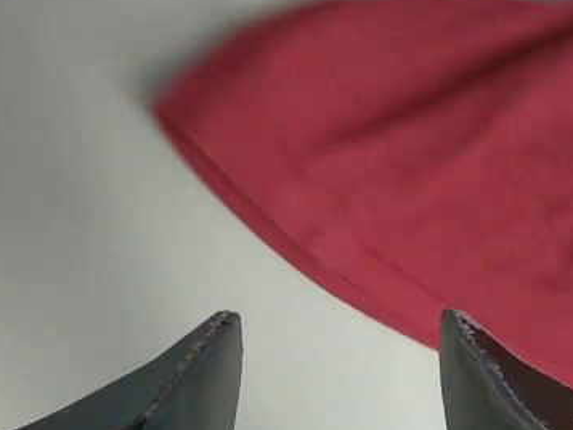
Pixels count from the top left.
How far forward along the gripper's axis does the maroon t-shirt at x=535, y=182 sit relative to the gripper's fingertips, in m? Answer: About 0.147 meters, forward only.
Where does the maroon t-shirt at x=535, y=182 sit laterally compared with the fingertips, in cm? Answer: 9.9 centimeters to the right, roughly.
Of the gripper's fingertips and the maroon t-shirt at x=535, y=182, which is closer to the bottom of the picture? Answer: The gripper's fingertips are nearer the bottom of the picture than the maroon t-shirt at x=535, y=182.
